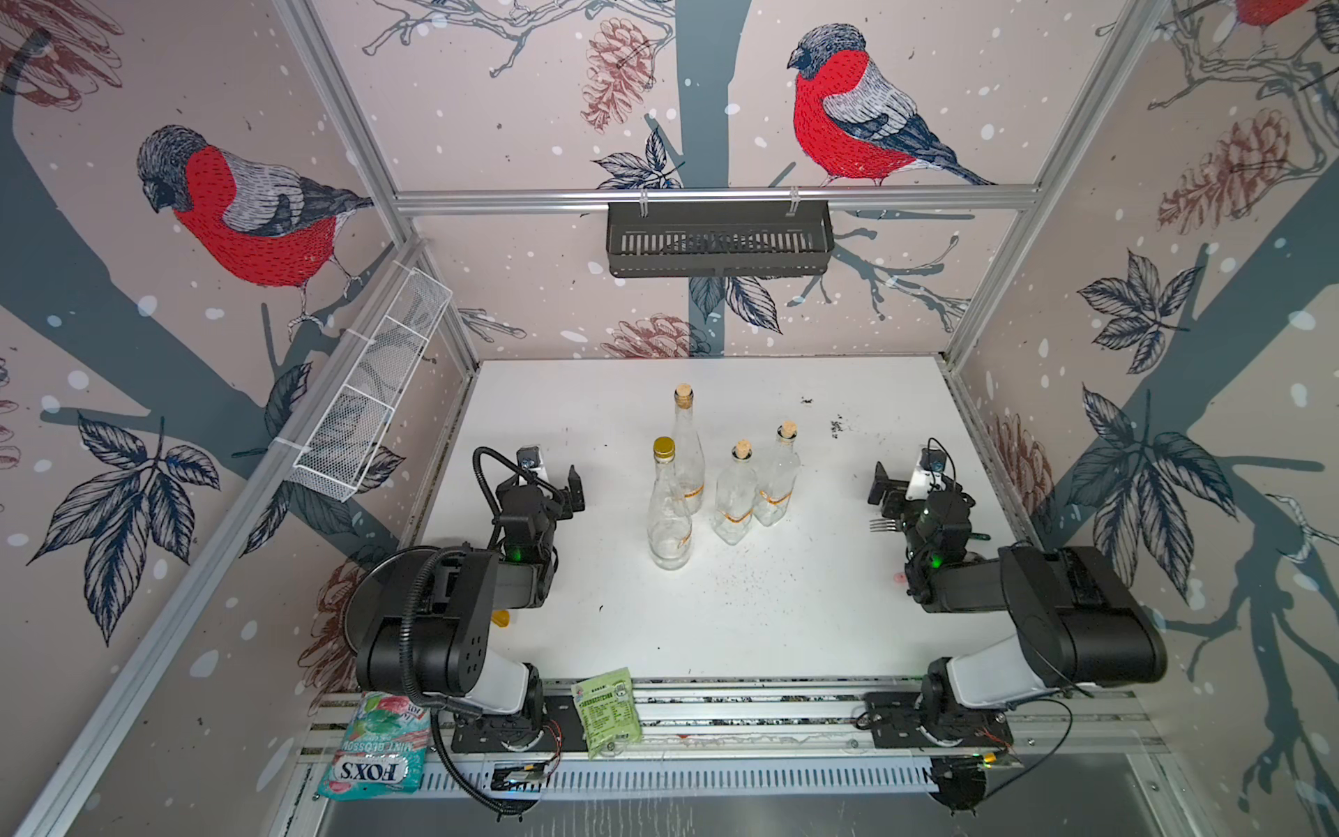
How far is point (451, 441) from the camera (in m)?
1.146
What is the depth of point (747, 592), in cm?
87.5
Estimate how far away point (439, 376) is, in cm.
116.2
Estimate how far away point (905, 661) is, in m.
0.813
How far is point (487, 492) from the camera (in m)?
0.685
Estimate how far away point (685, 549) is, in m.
0.895
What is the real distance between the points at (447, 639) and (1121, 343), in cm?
95.3
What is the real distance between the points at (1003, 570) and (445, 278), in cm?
111.4
